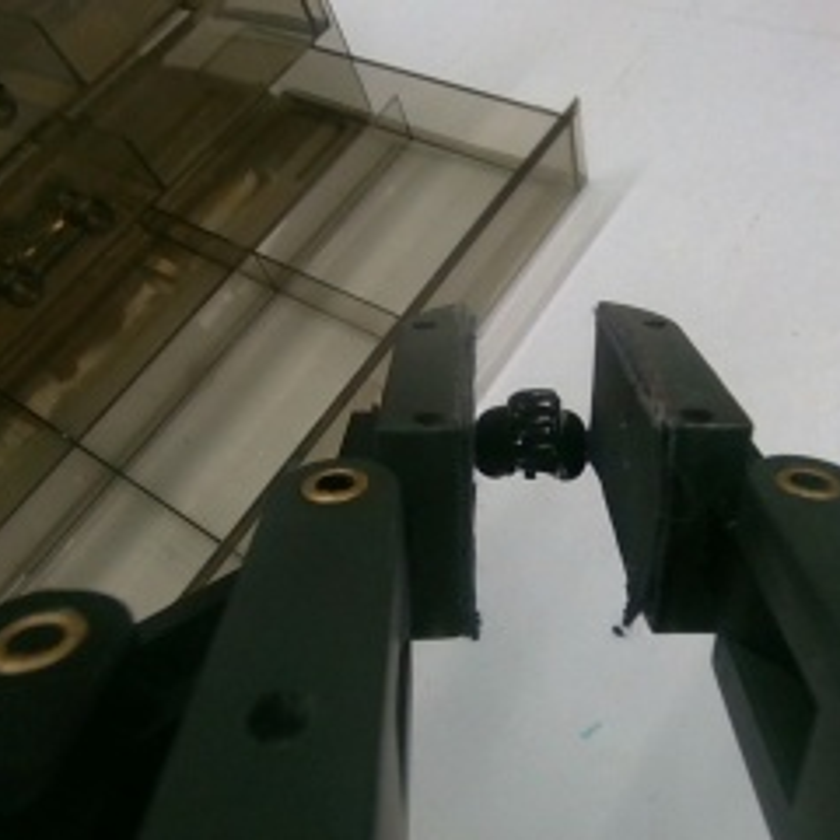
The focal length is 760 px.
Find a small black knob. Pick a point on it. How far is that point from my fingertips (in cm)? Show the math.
Where the fingertips would meet: at (527, 387), depth ~ 10.8 cm
Small black knob: at (533, 435), depth ~ 10.3 cm
Forward = object depth - fingertip depth = 10.3 - 10.8 = -0.5 cm
Right of the fingertips ~ 0.1 cm
Down from the fingertips ~ 0.7 cm
Total distance = sqrt(forward**2 + right**2 + down**2) = sqrt((-0.5)**2 + 0.1**2 + 0.7**2) = 0.9 cm
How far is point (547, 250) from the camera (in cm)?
22.5
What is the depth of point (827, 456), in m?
0.176
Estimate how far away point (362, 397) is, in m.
0.180
